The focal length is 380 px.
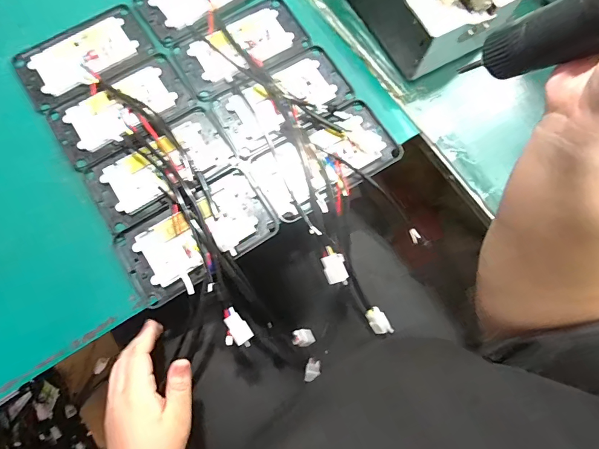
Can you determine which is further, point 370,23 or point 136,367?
point 370,23

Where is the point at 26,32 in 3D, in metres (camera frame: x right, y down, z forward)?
(-0.356, -0.250, 0.469)

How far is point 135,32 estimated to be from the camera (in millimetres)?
454

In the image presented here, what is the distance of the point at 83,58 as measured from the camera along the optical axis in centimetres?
43.3

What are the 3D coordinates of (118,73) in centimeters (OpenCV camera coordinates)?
(-21.5, -17.8, 43.2)

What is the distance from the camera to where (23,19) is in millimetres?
469

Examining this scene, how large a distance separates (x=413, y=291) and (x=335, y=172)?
0.631ft

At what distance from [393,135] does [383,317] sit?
209mm

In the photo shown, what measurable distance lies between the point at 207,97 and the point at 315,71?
133 millimetres

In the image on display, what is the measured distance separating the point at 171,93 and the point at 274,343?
0.34 m

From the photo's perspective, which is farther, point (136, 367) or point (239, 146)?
point (239, 146)

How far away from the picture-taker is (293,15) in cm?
47.1

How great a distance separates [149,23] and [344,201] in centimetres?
33.0

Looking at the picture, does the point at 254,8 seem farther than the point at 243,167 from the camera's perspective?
Yes

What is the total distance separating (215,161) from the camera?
41.4cm

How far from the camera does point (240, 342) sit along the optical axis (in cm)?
38.3

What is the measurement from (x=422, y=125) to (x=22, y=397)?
989 mm

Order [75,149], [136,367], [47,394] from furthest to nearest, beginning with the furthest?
[47,394]
[75,149]
[136,367]

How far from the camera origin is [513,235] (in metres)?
0.28

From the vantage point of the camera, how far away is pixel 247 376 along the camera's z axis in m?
0.46

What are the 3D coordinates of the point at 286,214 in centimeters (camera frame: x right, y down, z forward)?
(-1.5, -1.1, 40.6)

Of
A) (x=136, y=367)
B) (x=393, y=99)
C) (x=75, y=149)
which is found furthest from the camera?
(x=393, y=99)

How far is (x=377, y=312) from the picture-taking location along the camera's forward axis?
44.7 centimetres
